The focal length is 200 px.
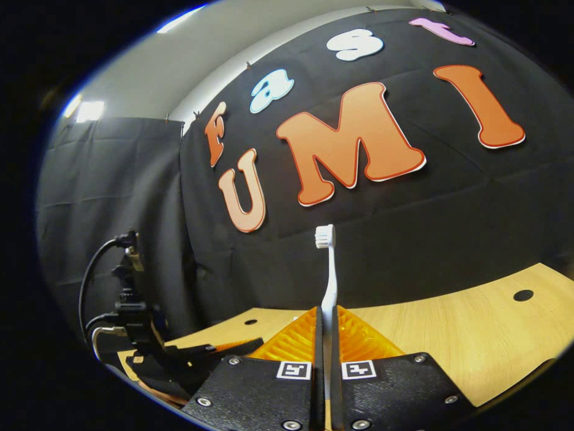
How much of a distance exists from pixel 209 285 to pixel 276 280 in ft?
1.853

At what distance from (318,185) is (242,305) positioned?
29.15 inches

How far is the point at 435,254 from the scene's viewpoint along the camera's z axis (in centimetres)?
34.0

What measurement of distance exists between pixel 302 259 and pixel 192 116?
4.392ft

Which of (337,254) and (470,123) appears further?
(337,254)

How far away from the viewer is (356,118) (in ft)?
1.348

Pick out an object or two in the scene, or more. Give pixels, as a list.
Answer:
- white toothbrush (328, 282)
- desktop (482, 340)

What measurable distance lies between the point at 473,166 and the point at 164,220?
128.2 centimetres

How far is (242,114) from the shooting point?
72.0 centimetres

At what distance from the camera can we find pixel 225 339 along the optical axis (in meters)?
0.477

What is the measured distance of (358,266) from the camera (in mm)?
473

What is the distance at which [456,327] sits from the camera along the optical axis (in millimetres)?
187

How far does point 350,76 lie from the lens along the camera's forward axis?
40.5cm

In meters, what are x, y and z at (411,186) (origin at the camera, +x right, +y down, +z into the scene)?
(0.262, -0.074, 0.361)

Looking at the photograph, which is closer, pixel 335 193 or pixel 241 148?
pixel 335 193

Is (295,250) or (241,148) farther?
(241,148)

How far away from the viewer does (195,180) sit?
1.013 meters

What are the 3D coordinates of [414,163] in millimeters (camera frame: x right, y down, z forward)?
(263, -131, 344)
